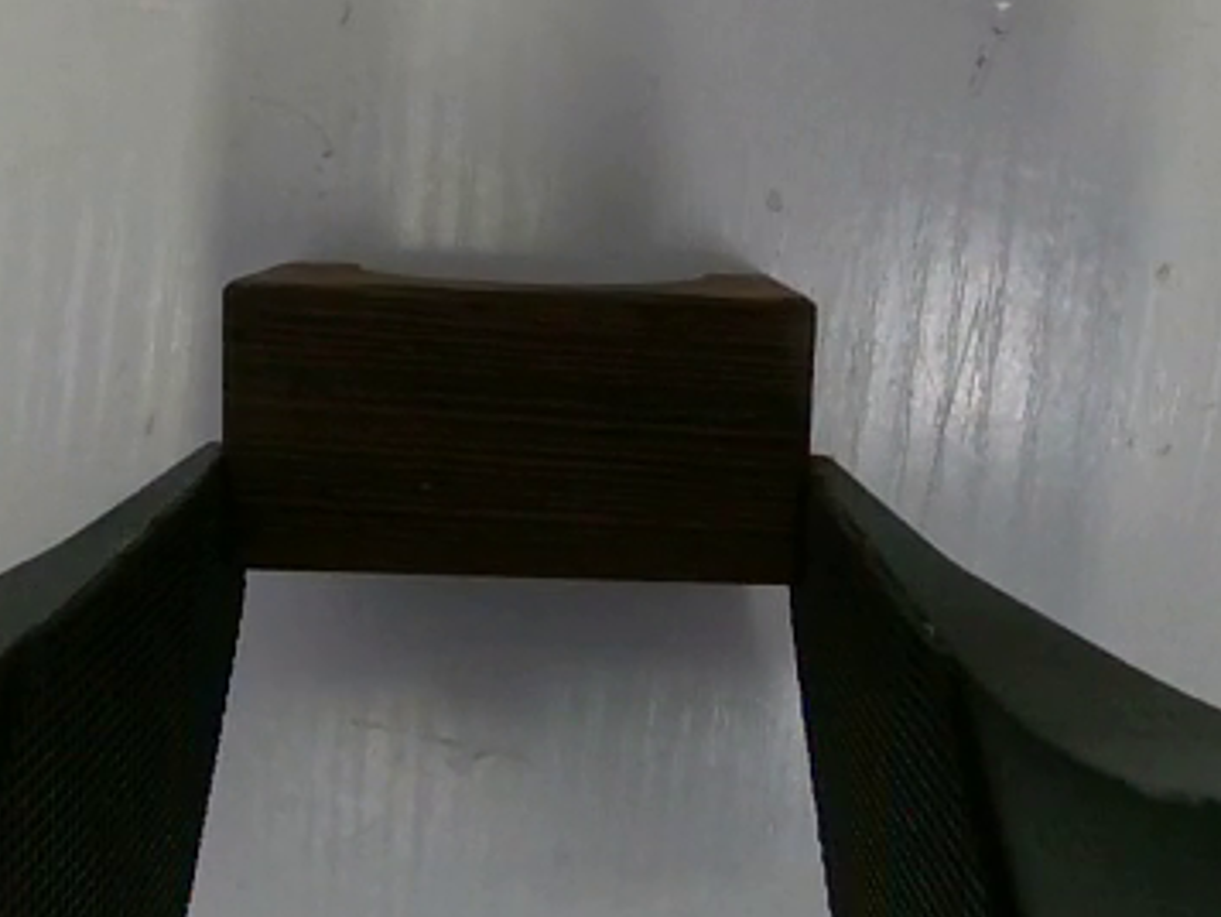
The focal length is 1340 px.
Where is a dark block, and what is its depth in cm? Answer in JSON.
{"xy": [518, 391], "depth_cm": 13.5}
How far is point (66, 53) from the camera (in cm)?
15.8
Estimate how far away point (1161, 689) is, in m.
0.087
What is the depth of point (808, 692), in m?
0.139
